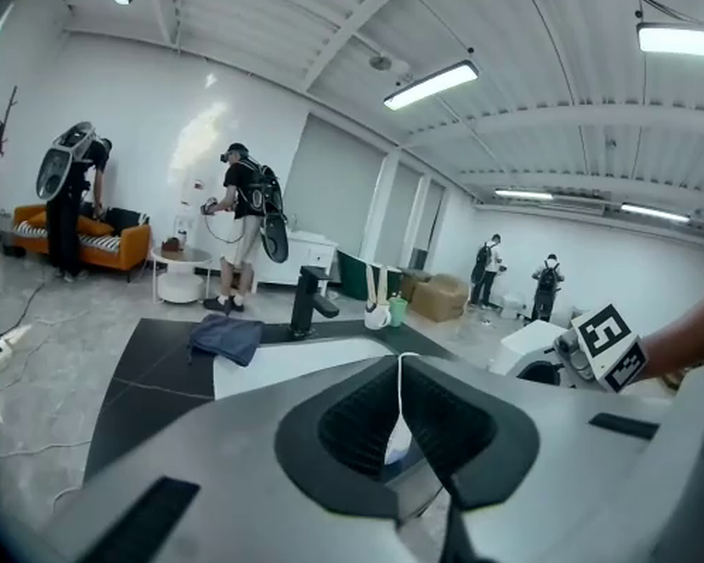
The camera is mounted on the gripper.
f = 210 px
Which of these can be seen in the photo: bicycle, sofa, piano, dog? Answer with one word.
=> Sofa
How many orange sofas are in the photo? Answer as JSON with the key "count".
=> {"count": 1}
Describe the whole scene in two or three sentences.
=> A gripper is in the foreground of a large white room with bright ceiling lights and a grey floor. Near it is a dark counter with a black faucet and a folded dark cloth. Further back, several people wearing backpack-like gear stand around the room near furniture.
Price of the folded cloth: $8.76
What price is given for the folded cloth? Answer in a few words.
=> $8.76
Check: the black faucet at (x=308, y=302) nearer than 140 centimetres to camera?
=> Yes
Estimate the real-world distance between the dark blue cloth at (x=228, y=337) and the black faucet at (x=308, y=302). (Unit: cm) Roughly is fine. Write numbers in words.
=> Twenty-one centimetres
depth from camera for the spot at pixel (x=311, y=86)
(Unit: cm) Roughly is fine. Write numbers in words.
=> Two hundred twenty-seven centimetres
